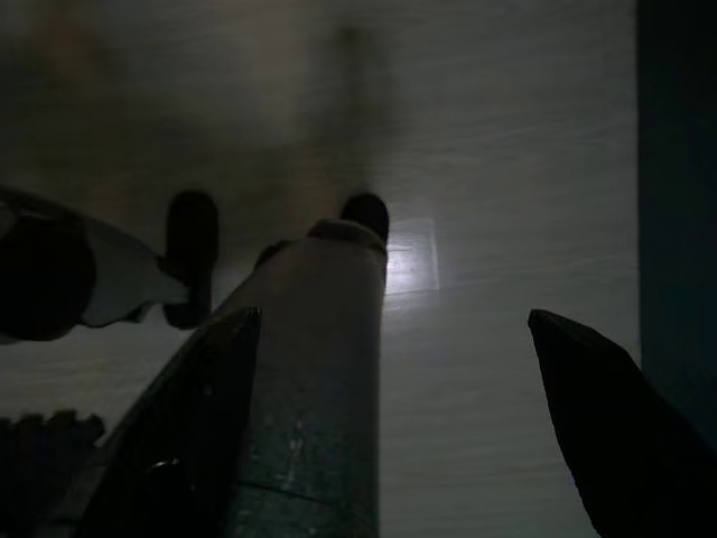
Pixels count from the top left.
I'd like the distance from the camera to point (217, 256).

63.5cm

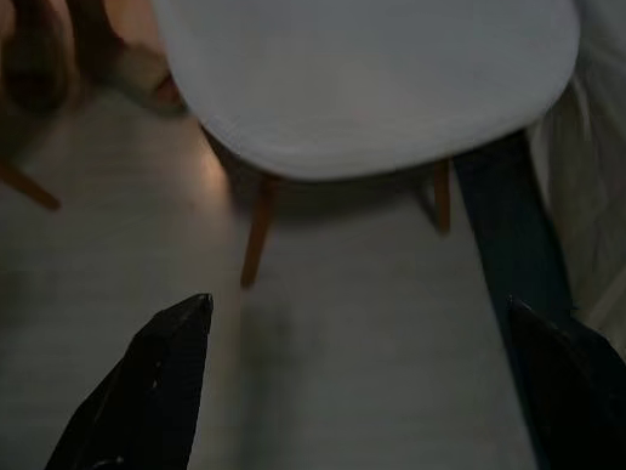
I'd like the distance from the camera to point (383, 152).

42.6cm

